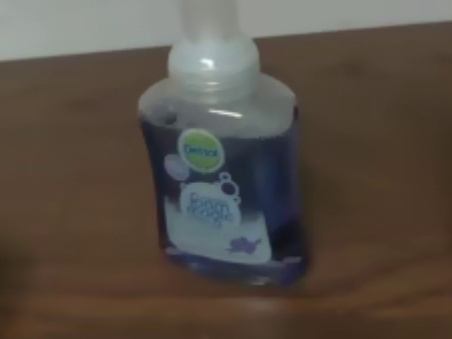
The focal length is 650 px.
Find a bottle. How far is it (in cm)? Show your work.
Location: (219, 109)
Edge pixels: (142, 125), (296, 118)
Size in pixels = sqrt((296 - 142)**2 + (125 - 118)**2) = 154 px
Actual size ~ 7.4 cm
Distance = focal length * actual size / size in pixels = 650 * 7.4 / 154 = 31.2 cm
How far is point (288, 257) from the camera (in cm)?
33.0
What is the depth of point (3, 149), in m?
0.496
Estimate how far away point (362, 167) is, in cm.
41.9
